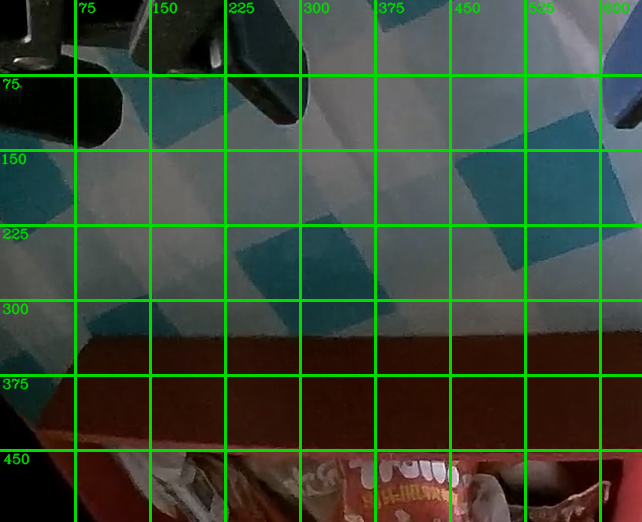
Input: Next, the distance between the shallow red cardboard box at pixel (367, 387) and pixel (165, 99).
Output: 0.146 meters.
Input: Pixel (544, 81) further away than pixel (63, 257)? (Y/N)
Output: N.
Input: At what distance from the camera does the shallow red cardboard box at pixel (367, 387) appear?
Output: 0.294 meters.
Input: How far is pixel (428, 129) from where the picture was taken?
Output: 0.255 meters.
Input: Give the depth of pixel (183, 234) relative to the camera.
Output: 0.312 meters.
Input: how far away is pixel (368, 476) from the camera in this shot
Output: 0.313 meters.
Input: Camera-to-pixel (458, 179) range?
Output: 0.264 meters.
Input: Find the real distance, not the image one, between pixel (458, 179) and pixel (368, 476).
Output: 0.143 meters.
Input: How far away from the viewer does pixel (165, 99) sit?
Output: 0.276 meters.
